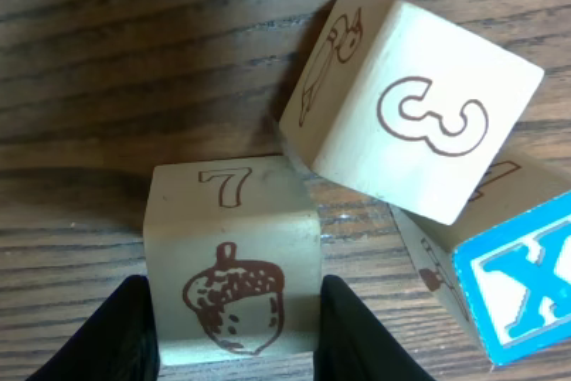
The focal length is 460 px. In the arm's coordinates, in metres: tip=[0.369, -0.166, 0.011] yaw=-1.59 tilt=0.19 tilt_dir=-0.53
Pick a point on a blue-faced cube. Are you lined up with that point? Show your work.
Blue-faced cube: pixel (523, 266)
Where the gripper would land: (216, 302)
Gap right in the image: about 0.056 m
Gap up in the image: about 0.013 m
Image right, in the arm's axes = (cos(yaw), sin(yaw)) = (cos(-1.59), sin(-1.59)) = (-0.019, -1.000)
Image up, in the arm's axes = (-sin(yaw), cos(yaw)) = (1.000, -0.019)
Move = gap right * image right + gap up * image up = 0.056 * (-0.019, -1.000) + 0.013 * (1.000, -0.019) = (0.012, -0.056) m
Goal = tip + move = (0.369, -0.166) + (0.012, -0.056) = (0.381, -0.222) m
Distance to move = sqrt(0.012^2 + (-0.056)^2) = 0.057 m
Lined up (within 0.02 m)? 0.057 >= 0.02, so no
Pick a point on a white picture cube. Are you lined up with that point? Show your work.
White picture cube: pixel (413, 94)
Where the gripper would land: (216, 302)
Gap right in the image: about 0.029 m
Gap up in the image: about 0.046 m
Image right, in the arm's axes = (cos(yaw), sin(yaw)) = (cos(-1.59), sin(-1.59)) = (-0.019, -1.000)
Image up, in the arm's axes = (-sin(yaw), cos(yaw)) = (1.000, -0.019)
Move = gap right * image right + gap up * image up = 0.029 * (-0.019, -1.000) + 0.046 * (1.000, -0.019) = (0.045, -0.030) m
Goal = tip + move = (0.369, -0.166) + (0.045, -0.030) = (0.414, -0.196) m
Distance to move = sqrt(0.045^2 + (-0.030)^2) = 0.054 m
Lined up (within 0.02 m)? 0.054 >= 0.02, so no
